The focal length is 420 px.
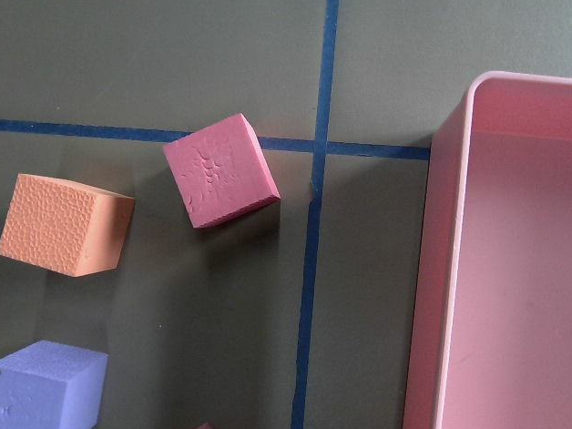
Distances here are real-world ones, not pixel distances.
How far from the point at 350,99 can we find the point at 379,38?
0.178ft

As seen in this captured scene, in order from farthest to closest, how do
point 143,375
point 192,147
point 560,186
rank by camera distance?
1. point 143,375
2. point 560,186
3. point 192,147

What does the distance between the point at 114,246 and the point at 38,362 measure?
0.100m

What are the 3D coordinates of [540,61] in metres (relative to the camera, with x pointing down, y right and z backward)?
(-0.121, 0.201, -0.329)

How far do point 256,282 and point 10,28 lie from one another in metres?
0.305

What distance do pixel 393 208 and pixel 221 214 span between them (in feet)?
0.456

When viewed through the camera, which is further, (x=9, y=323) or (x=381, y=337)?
(x=9, y=323)

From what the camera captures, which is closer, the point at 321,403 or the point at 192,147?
the point at 192,147

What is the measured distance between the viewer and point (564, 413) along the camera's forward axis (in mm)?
323

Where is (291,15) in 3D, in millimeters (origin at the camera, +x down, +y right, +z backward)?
(-163, 5, -344)

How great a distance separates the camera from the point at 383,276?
33.7cm

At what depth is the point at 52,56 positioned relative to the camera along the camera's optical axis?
0.359m

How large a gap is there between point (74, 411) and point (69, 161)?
0.197m

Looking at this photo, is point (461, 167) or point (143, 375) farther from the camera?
point (143, 375)

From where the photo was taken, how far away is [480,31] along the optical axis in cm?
33.2

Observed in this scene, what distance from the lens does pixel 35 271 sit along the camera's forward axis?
359 millimetres

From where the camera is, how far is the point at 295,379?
341 millimetres

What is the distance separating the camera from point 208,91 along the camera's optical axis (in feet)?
1.144

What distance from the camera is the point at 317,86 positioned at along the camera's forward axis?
0.342m

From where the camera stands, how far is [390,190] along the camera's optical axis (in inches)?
13.26

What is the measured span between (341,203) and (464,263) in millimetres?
107

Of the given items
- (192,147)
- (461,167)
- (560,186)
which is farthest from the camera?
(560,186)

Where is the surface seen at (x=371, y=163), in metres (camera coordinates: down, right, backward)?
(-0.041, 0.068, -0.338)
